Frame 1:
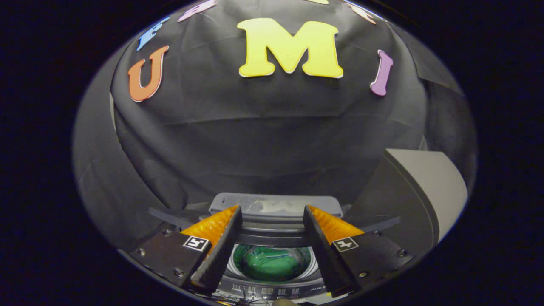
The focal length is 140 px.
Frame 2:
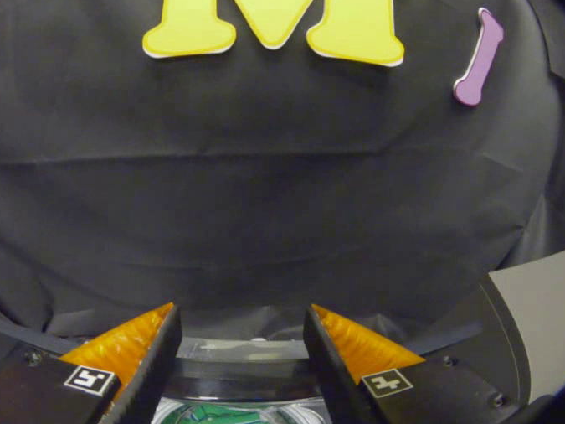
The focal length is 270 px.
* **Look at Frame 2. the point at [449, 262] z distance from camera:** 64.8 cm.
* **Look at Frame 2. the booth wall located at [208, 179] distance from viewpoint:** 37.9 cm.
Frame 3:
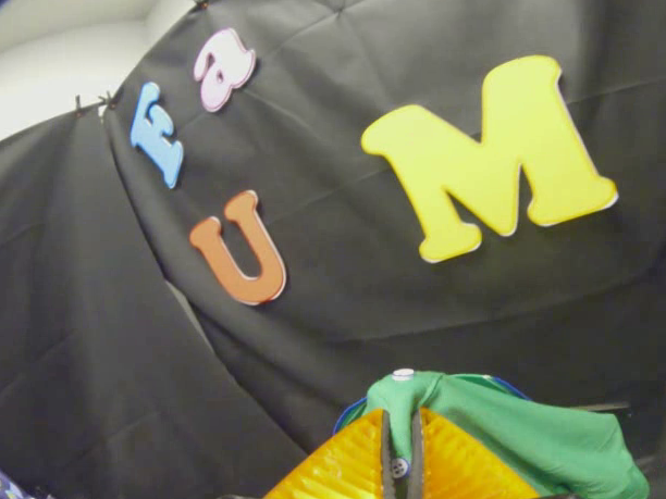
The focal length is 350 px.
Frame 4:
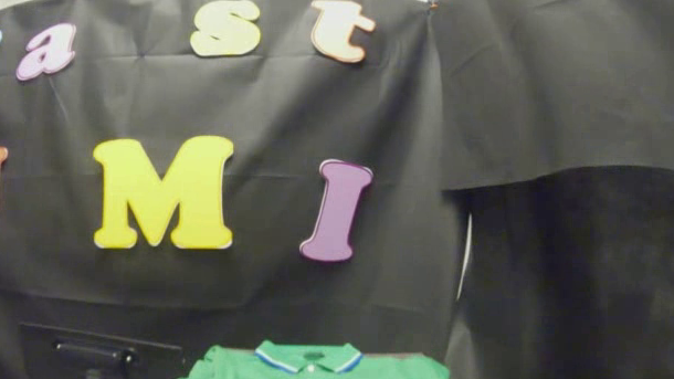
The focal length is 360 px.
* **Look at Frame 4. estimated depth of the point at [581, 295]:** 51.5 cm.
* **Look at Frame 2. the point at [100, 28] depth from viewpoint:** 19.2 cm.
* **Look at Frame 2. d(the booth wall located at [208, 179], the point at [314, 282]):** 35.1 cm.
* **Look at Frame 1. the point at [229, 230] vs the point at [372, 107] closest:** The point at [229, 230].
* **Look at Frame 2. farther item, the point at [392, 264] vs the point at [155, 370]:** The point at [392, 264].
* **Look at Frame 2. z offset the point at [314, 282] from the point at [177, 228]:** 14.8 cm.
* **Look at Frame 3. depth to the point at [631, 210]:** 41.1 cm.
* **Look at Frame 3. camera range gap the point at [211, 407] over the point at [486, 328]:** 28.7 cm.
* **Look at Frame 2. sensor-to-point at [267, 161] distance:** 38.0 cm.
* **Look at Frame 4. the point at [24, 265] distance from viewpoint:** 67.4 cm.
